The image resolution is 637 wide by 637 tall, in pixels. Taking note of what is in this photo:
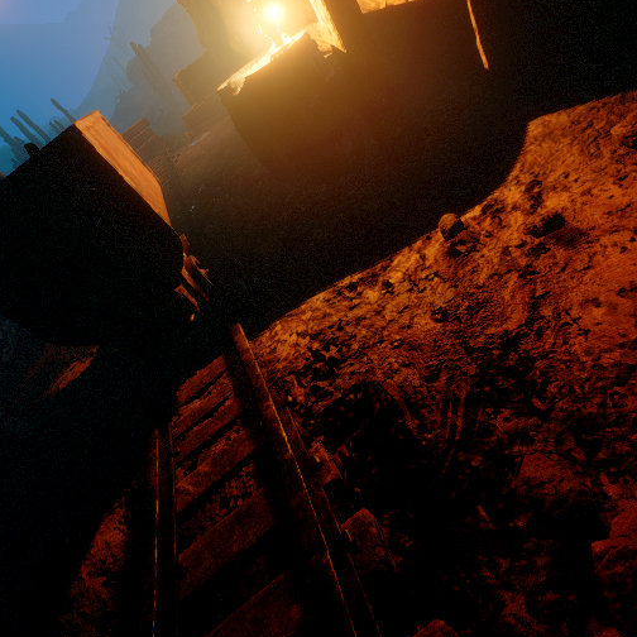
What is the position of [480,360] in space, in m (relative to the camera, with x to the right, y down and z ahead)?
(0.67, 0.18, 1.64)

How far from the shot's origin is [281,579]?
54.5 inches

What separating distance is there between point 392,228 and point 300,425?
1.44 meters

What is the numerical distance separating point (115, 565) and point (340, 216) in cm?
257

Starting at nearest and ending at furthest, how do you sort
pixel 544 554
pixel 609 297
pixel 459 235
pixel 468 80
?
1. pixel 544 554
2. pixel 609 297
3. pixel 459 235
4. pixel 468 80

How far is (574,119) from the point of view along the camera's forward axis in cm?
238

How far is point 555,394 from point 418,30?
3.61 m

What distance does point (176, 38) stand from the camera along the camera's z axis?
110 ft

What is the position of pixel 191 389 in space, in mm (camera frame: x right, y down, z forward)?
(-819, 468, 2651)

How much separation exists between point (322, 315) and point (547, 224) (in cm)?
120

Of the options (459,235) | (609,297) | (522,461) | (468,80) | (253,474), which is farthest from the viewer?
(468,80)

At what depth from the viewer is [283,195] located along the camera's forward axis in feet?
13.6

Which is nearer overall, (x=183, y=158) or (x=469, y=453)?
(x=469, y=453)

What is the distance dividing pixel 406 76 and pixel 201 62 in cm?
620

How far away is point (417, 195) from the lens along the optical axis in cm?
280

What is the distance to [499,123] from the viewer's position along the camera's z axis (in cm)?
290

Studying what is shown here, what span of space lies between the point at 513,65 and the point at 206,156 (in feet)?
19.1

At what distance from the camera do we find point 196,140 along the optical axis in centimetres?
892

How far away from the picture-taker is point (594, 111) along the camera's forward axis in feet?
7.67

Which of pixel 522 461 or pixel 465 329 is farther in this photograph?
pixel 465 329

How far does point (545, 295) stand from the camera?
1688 mm

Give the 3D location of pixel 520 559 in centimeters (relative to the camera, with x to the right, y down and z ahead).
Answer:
(60, 72, 117)

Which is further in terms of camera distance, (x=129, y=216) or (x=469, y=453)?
(x=129, y=216)
